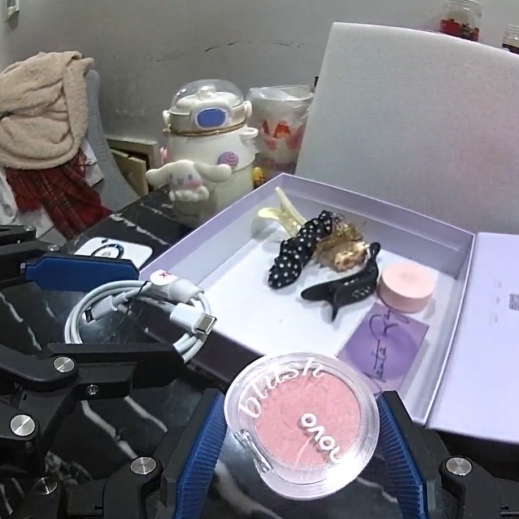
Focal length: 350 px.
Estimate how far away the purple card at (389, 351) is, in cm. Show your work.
True size: about 5.0 cm
Endpoints: (354, 332), (412, 364)
Size in pixels = sqrt((412 - 354)^2 + (364 - 332)^2) = 66 px
Depth = focal length * true size / size in pixels = 350 * 5.0 / 66 = 26.5 cm
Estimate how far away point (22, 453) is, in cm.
6.1
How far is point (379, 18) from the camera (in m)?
0.420
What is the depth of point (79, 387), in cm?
8.8
